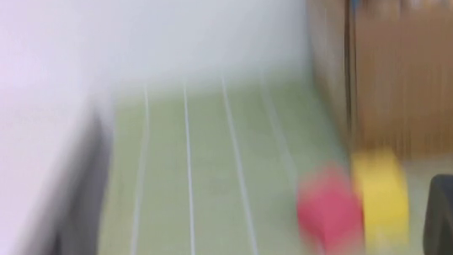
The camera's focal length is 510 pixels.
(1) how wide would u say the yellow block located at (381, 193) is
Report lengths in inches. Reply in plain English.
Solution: The breadth of the yellow block located at (381, 193) is about 1.5 in.
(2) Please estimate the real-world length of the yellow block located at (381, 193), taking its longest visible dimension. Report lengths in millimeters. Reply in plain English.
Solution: Tip to tip, the yellow block located at (381, 193) measures about 86 mm.
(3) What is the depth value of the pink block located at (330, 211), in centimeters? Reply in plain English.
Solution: The camera sees the pink block located at (330, 211) at a depth of 39.3 cm.
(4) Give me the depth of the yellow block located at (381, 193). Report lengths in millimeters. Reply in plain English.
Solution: The yellow block located at (381, 193) appears at a camera distance of 405 mm.
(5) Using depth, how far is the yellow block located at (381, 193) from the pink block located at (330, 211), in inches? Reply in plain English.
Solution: The segment joining the yellow block located at (381, 193) and the pink block located at (330, 211) has a length of 1.8 in.
